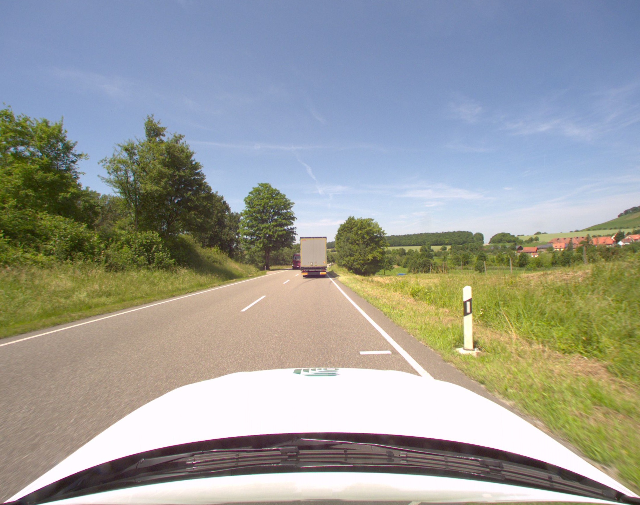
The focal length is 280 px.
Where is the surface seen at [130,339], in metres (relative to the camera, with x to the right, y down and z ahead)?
(-3.85, 1.74, 5.54)

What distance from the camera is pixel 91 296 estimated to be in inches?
427

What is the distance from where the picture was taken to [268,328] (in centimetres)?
643

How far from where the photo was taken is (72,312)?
30.6 ft

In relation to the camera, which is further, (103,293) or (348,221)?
(348,221)

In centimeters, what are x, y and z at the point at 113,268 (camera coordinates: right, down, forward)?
(-1297, 99, 1726)

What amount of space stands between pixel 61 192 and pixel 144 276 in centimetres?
864

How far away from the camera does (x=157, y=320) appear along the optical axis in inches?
293

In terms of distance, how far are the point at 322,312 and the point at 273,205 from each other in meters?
52.2

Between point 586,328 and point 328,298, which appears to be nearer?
point 586,328

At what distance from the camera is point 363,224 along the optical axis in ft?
198

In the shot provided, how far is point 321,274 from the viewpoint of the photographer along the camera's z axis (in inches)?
1063

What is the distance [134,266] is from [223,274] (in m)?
11.2

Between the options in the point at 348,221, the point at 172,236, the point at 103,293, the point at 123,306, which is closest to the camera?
the point at 123,306

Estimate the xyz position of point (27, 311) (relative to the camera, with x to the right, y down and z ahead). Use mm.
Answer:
(-9019, 1776, 8351)

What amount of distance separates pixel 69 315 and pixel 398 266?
1225 centimetres

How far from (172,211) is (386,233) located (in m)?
38.1

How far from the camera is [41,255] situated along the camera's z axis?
46.5 ft

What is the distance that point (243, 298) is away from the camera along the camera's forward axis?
12127 millimetres

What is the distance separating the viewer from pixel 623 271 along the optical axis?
246 inches

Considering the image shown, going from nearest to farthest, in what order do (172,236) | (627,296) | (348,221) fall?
1. (627,296)
2. (172,236)
3. (348,221)

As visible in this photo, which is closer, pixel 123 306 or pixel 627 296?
pixel 627 296

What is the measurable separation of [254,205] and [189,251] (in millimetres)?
28260
